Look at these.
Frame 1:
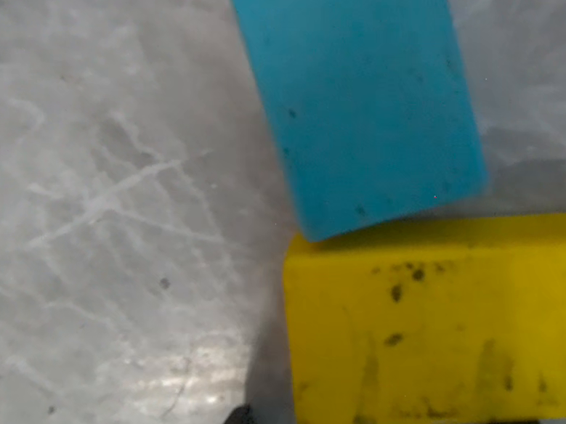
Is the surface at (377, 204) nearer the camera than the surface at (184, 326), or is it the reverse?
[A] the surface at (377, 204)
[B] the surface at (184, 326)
[A] the surface at (377, 204)
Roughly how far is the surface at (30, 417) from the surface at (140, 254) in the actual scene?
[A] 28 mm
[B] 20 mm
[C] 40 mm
[C] 40 mm
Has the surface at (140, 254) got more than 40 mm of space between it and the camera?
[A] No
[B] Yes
[B] Yes
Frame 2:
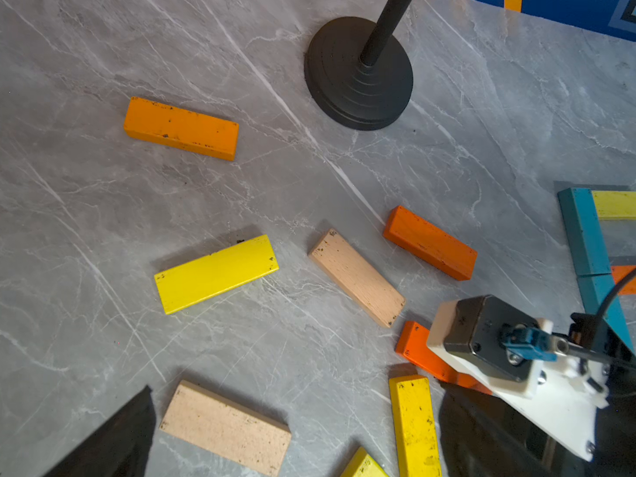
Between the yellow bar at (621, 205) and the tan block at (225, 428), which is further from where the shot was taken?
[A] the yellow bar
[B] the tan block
[A] the yellow bar
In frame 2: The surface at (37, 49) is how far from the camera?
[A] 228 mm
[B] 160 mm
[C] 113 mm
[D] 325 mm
[A] 228 mm
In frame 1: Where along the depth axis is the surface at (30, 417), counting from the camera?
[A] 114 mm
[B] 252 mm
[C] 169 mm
[A] 114 mm
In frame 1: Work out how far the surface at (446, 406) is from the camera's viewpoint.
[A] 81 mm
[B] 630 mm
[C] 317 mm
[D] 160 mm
[A] 81 mm
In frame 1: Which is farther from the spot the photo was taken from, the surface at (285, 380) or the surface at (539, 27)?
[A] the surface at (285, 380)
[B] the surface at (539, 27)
[A] the surface at (285, 380)
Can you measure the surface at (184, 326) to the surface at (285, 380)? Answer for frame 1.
22 mm
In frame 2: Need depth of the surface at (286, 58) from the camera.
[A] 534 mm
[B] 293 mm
[B] 293 mm
